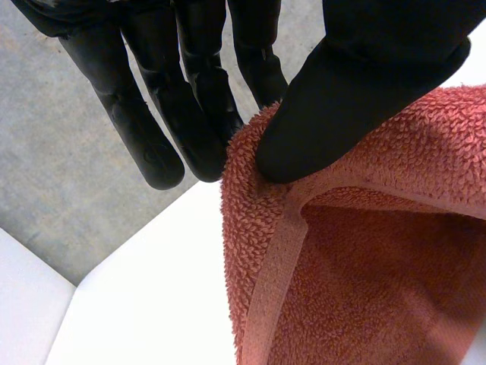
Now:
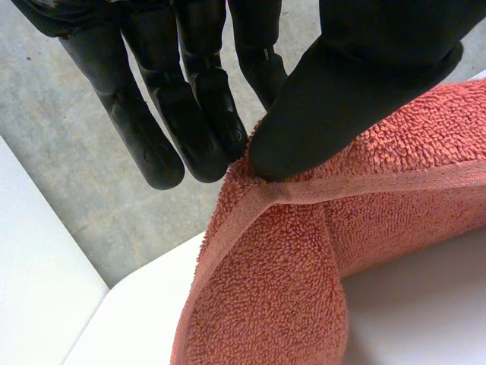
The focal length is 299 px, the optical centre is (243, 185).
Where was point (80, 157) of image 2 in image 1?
[13, 166]
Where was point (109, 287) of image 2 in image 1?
[75, 285]
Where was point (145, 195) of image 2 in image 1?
[92, 192]
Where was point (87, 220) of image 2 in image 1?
[37, 228]
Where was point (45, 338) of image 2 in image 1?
[20, 346]
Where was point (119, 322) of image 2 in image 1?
[90, 316]
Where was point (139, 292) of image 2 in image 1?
[104, 284]
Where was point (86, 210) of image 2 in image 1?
[33, 218]
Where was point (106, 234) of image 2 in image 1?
[60, 237]
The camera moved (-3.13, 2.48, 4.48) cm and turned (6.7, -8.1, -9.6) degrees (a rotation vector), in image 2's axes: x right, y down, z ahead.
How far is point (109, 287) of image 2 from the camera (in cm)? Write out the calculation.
Match in image 1: (75, 285)
Lens distortion: small
With the camera's turn undone = (75, 285) rotated by (-6.7, 8.1, 9.6) degrees = (105, 291)
Disparity in x = 105 - 109 = -4 px, too small to triangulate
Estimated depth ≈ 64.9 cm
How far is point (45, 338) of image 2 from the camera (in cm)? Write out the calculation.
Match in image 1: (20, 346)
Lens distortion: small
With the camera's turn undone = (20, 346) rotated by (-6.7, 8.1, 9.6) degrees = (44, 340)
Disparity in y = 340 - 338 = 2 px, too small to triangulate
Estimated depth ≈ 41.3 cm
